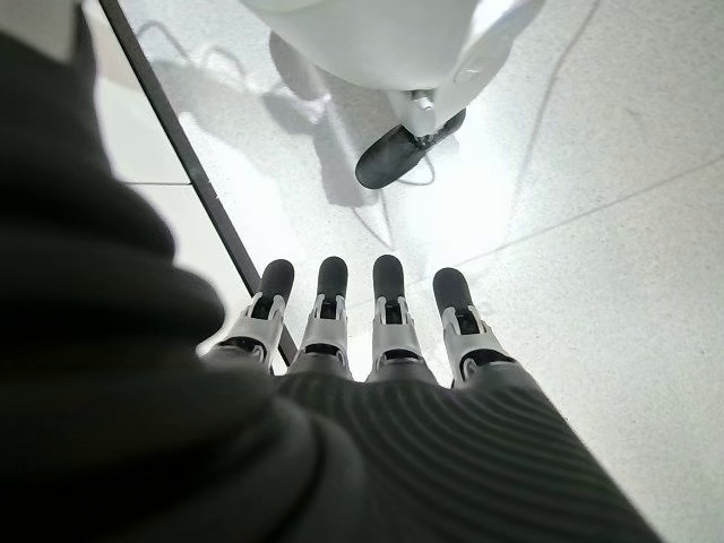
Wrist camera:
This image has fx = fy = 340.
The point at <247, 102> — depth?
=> 0.552 m
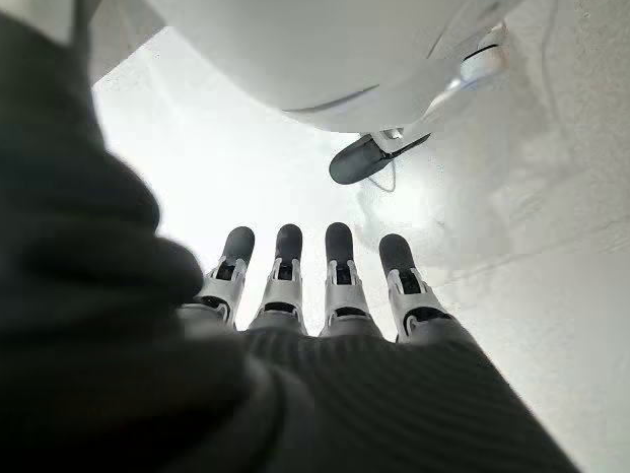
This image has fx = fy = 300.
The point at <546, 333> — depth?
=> 0.407 m
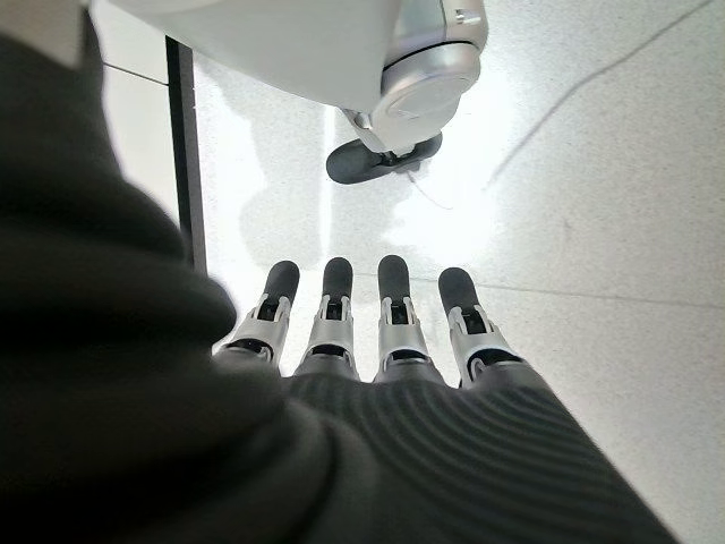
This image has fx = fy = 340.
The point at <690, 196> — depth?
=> 0.449 m
